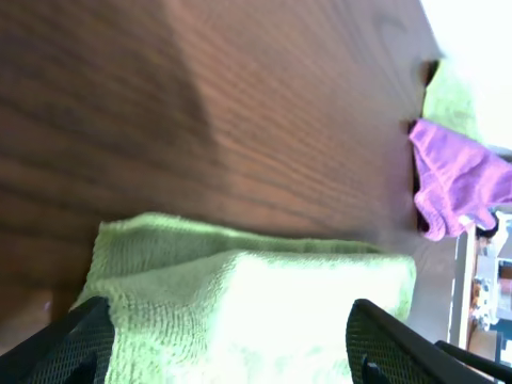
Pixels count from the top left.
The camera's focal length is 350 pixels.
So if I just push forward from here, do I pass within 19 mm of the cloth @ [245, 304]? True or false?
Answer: False
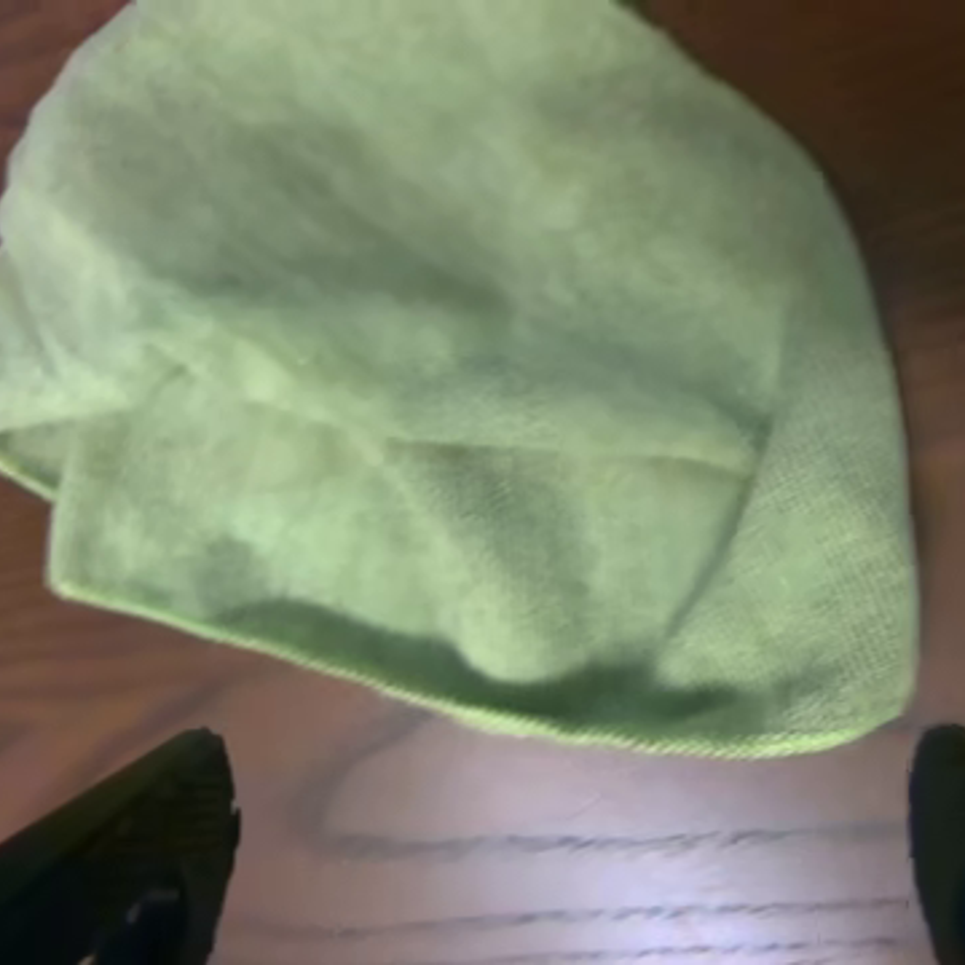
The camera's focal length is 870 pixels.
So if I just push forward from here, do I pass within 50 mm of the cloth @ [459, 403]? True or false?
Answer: True
